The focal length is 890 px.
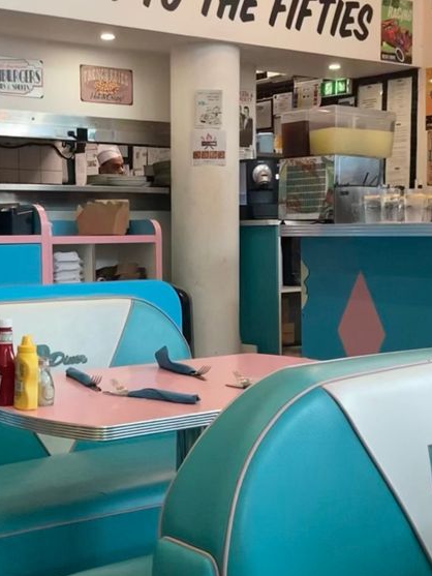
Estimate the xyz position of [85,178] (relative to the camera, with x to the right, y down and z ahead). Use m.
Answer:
(-0.93, -0.78, 6.31)

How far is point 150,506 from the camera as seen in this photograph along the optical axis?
2706 mm

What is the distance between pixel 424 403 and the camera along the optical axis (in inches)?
60.5

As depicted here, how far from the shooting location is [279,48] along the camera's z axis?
639cm

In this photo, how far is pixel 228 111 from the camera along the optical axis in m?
6.24

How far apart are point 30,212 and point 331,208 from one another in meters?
1.74

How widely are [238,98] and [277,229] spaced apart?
3.30 ft

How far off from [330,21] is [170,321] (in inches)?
156

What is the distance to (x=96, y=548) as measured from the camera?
2.59 metres

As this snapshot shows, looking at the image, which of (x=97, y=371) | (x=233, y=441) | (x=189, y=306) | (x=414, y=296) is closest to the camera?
(x=233, y=441)

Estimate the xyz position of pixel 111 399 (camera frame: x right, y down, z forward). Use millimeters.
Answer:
(-263, 280, 2216)

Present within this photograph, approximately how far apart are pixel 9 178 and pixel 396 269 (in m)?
3.34

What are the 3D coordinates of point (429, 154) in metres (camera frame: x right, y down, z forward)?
(1.73, -1.08, 7.29)

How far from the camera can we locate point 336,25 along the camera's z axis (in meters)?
6.69

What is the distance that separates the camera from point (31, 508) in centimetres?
248

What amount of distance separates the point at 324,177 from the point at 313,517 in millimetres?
3581

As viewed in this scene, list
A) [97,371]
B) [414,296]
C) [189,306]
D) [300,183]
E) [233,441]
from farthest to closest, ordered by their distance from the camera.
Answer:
1. [189,306]
2. [300,183]
3. [414,296]
4. [97,371]
5. [233,441]

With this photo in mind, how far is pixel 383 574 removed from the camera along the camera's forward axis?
1.47 meters

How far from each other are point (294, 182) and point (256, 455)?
3769 millimetres

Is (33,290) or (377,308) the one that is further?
(377,308)

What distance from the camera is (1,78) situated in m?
5.95

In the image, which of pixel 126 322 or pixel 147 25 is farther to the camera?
pixel 147 25

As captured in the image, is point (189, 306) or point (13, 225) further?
point (189, 306)
